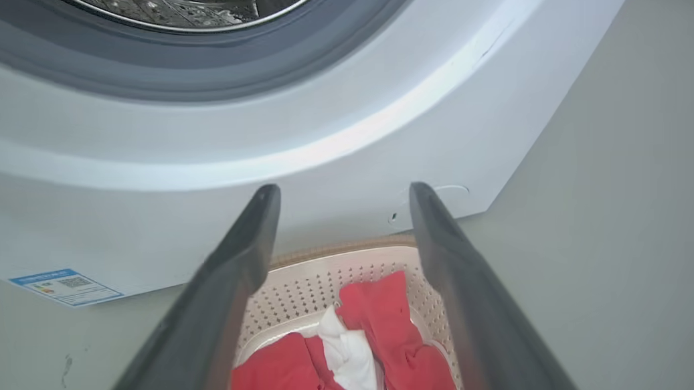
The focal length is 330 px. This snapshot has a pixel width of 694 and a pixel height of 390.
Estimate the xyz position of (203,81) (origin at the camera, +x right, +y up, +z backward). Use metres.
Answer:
(-0.105, 0.083, -0.236)

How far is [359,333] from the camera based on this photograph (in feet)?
1.199

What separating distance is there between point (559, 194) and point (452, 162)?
33.0 centimetres

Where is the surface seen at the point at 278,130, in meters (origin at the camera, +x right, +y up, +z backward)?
(-0.061, 0.057, -0.290)

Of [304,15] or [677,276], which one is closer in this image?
[304,15]

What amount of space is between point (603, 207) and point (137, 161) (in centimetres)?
67.5

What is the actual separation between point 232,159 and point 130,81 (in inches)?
4.07

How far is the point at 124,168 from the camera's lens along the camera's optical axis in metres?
0.278

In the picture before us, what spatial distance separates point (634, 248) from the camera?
50.3 cm

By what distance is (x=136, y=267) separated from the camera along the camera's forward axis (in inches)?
15.45

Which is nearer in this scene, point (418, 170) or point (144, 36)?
point (144, 36)

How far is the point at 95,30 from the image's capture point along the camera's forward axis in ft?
0.768

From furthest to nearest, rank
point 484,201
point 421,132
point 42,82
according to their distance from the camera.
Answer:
1. point 484,201
2. point 421,132
3. point 42,82

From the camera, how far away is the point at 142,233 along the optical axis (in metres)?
0.337

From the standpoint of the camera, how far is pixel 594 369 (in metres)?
0.418

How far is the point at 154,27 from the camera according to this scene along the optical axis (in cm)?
26.6

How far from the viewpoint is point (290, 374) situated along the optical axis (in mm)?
374

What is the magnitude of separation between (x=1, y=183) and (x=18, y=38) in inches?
4.84

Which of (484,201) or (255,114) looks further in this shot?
(484,201)

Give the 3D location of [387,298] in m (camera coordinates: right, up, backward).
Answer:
(0.047, -0.118, -0.385)

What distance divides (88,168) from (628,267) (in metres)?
0.689

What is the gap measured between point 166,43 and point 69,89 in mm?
83

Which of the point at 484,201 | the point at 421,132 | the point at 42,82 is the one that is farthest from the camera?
the point at 484,201
